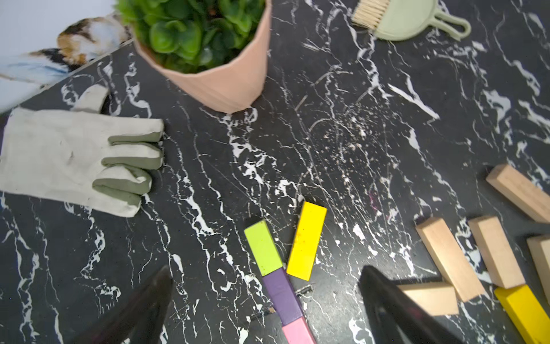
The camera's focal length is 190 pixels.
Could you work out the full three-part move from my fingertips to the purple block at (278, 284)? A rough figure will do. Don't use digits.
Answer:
One centimetre to the right, then fifteen centimetres down, then ten centimetres forward.
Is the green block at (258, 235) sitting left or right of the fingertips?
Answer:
Left.
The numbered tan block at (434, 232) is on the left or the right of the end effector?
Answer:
Right.
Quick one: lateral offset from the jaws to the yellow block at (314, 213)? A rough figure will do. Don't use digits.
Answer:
Six centimetres to the right.
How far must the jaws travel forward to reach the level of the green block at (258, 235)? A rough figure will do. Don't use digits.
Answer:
Thirteen centimetres.
